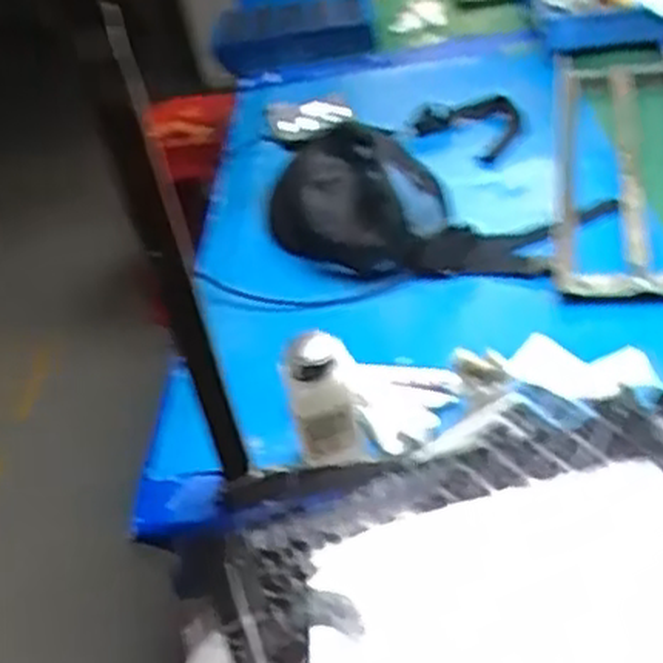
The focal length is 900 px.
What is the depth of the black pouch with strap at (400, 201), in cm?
102.9
